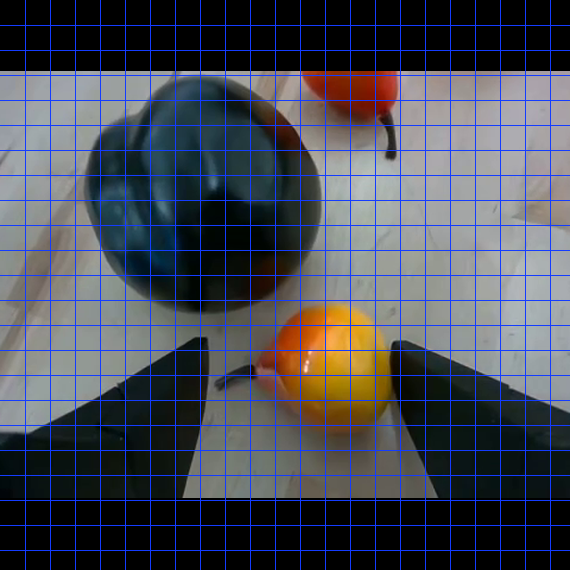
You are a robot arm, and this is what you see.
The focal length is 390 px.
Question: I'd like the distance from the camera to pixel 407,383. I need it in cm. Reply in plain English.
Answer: Depth: 9.7 cm.

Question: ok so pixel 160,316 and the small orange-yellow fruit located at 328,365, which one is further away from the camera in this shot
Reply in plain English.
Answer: I'd go with pixel 160,316.

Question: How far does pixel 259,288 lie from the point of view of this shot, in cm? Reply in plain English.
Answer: Maybe 9.1 cm.

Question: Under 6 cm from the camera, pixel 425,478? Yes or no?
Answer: no

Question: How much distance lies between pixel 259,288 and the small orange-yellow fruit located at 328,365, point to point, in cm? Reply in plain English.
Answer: 2.4 cm or so.

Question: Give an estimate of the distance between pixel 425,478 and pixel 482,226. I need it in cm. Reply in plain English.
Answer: ~7.6 cm

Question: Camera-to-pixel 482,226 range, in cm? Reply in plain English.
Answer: About 12.1 cm from the camera.

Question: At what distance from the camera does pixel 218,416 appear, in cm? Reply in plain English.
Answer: 10.9 cm or so.

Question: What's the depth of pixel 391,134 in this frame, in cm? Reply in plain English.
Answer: It's 13.3 cm away.

